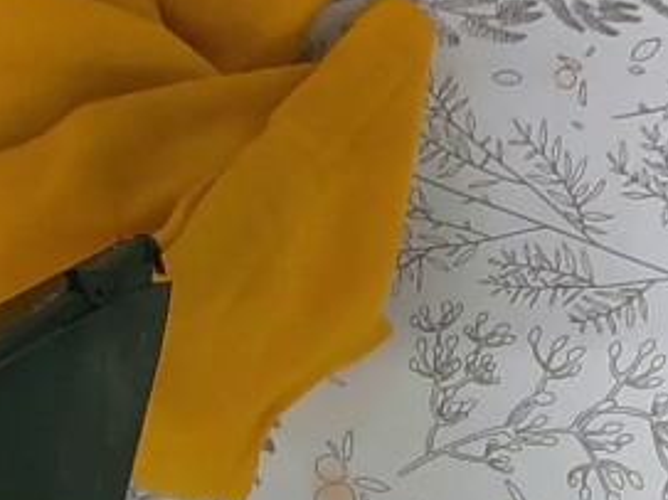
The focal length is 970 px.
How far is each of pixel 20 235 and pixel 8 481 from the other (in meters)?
0.139

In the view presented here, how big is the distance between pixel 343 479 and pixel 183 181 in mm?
119

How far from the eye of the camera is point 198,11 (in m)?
0.262

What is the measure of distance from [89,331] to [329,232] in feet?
0.428

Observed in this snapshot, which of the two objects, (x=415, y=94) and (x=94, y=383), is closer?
(x=94, y=383)

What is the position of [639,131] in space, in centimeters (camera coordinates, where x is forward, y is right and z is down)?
(26.3, 8.6, -3.3)

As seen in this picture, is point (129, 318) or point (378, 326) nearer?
point (129, 318)

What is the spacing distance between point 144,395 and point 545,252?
6.25 inches

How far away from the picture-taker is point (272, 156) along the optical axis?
0.780ft

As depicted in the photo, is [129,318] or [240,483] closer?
[129,318]

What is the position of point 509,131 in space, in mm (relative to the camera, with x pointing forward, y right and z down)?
(272, 50, -34)

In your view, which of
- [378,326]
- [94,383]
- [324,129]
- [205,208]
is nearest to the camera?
[94,383]

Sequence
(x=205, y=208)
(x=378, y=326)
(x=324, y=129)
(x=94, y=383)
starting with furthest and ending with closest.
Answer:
1. (x=378, y=326)
2. (x=324, y=129)
3. (x=205, y=208)
4. (x=94, y=383)

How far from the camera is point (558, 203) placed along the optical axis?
0.273 meters

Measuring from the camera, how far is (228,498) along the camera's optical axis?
26.4cm

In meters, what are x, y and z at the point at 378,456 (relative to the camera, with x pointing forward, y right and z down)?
(0.304, 0.014, 0.063)

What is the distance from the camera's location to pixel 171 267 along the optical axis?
0.218 metres

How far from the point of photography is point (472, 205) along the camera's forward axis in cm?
27.9

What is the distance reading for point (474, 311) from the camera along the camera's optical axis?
28.6cm

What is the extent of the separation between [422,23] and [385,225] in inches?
2.34

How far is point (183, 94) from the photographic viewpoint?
24.6 cm

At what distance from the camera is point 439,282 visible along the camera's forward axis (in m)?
0.287

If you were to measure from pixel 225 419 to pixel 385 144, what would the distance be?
0.267ft
